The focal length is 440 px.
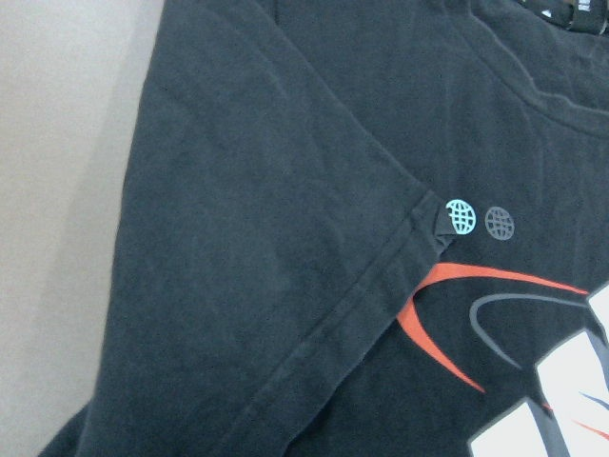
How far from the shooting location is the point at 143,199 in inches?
7.06

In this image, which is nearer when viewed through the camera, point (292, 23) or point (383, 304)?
point (383, 304)

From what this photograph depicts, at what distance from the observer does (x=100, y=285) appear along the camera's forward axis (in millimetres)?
179

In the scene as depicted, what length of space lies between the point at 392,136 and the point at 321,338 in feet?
0.375

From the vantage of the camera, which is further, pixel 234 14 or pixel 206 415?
pixel 234 14

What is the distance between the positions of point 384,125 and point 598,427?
17.6cm

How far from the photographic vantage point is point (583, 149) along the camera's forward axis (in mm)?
260

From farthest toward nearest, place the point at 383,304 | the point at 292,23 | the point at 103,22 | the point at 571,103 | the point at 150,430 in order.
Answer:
1. the point at 571,103
2. the point at 292,23
3. the point at 103,22
4. the point at 383,304
5. the point at 150,430

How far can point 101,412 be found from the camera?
0.145 m

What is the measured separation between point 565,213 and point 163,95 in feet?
0.708

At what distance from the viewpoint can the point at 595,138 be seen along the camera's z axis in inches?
10.39

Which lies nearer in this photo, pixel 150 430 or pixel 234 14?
pixel 150 430

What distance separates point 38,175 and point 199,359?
10.6cm

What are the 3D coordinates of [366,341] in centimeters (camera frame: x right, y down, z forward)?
(2.5, 4.5, 18.2)

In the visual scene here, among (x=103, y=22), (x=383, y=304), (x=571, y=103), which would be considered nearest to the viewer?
(x=383, y=304)

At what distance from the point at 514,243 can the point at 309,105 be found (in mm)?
124

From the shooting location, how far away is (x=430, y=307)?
200 mm

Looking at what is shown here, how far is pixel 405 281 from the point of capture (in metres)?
0.196

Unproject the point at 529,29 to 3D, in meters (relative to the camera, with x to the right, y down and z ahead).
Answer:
(0.142, -0.128, 0.279)

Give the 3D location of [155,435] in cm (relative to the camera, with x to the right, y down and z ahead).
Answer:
(-4.9, 6.7, 14.5)

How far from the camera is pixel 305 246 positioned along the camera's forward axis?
0.190 metres

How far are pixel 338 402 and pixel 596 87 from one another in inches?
10.04

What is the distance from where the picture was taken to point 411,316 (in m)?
0.196
